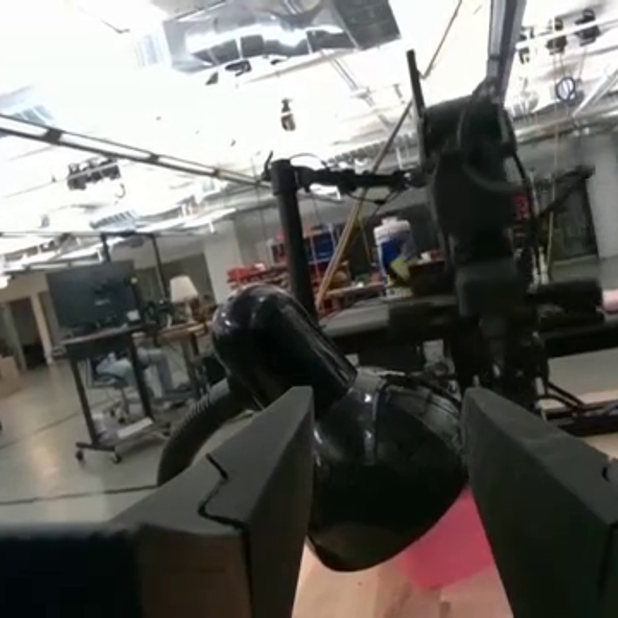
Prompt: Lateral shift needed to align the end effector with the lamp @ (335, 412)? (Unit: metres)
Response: 0.013 left

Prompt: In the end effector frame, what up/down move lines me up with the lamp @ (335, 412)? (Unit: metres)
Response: 0.102 down

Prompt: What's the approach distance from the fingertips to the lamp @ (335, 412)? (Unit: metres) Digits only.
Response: 0.177

